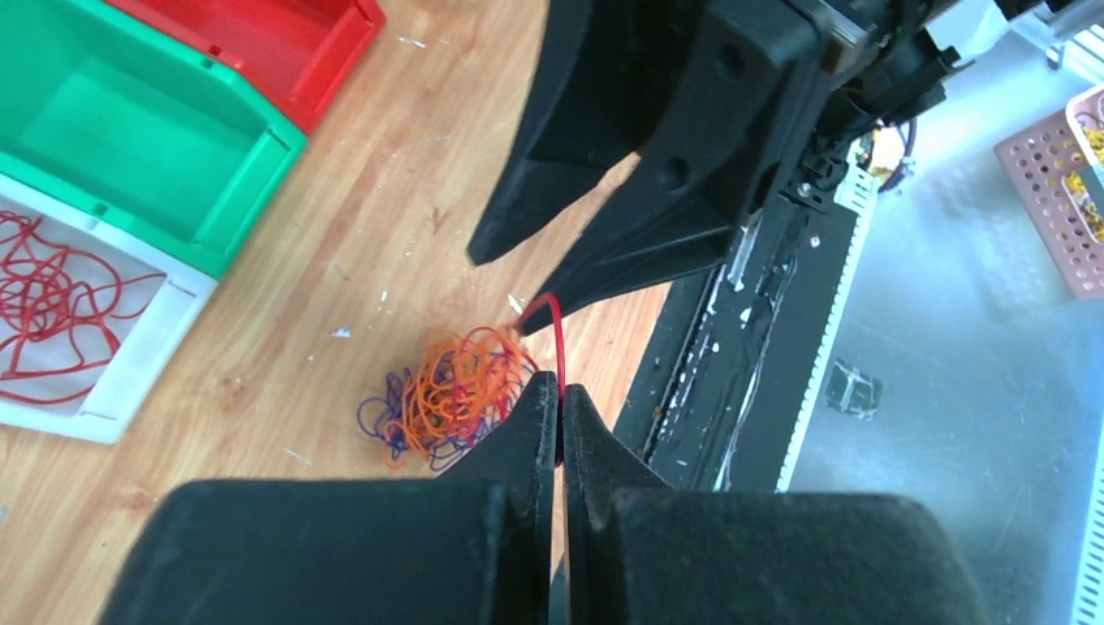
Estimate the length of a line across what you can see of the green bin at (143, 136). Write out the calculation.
Real size ≈ 12.1 cm
Opposite edges: (84, 210), (169, 37)
Apparent size = √((169 - 84)² + (210 - 37)²) = 193 px
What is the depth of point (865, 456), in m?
0.515
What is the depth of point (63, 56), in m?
0.389
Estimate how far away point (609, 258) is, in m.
0.181
